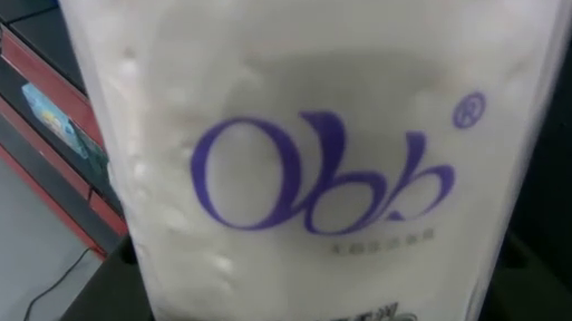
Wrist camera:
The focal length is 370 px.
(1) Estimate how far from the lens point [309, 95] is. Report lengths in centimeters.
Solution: Approx. 4.8 cm
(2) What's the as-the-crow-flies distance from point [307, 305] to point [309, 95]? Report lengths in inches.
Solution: Approx. 1.4 in
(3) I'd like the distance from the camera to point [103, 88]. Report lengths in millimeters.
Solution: Approx. 53 mm
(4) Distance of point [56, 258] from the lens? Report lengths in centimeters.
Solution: Approx. 117.3 cm
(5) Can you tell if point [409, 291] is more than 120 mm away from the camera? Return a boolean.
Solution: False
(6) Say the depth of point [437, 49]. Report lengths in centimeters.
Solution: Approx. 4.7 cm
